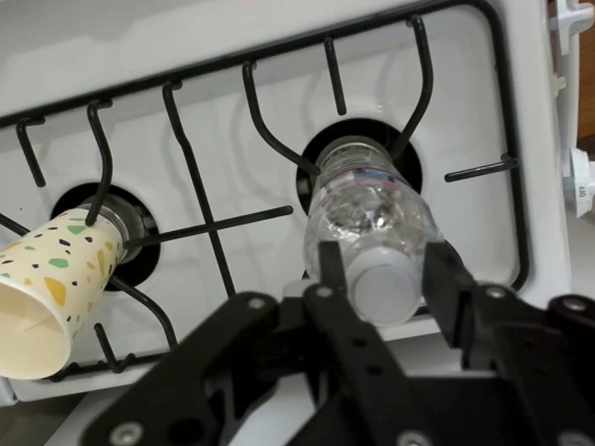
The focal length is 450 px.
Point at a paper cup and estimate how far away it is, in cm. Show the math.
Location: (56, 266)
Edges: (8, 245), (69, 356)
Apparent size = sqrt((69 - 8)^2 + (356 - 245)^2) = 127 px
Physical size ≈ 8.3 cm
Distance from the camera = focal length * physical size / apparent size = 450 * 8.3 / 127 = 29.4 cm
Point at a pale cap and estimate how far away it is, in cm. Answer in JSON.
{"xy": [385, 296], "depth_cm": 16.7}
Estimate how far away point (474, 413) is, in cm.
8.6
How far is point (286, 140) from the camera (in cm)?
36.2
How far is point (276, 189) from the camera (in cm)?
37.3
